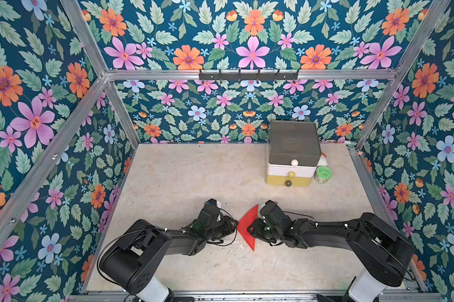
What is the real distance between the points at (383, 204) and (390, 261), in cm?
69.0
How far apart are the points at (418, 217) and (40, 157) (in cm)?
128.4
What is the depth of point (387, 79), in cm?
96.3
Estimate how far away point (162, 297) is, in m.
0.630
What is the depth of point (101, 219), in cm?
97.0
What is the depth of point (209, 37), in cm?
84.8
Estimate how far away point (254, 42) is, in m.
0.860
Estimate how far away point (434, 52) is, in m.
0.800
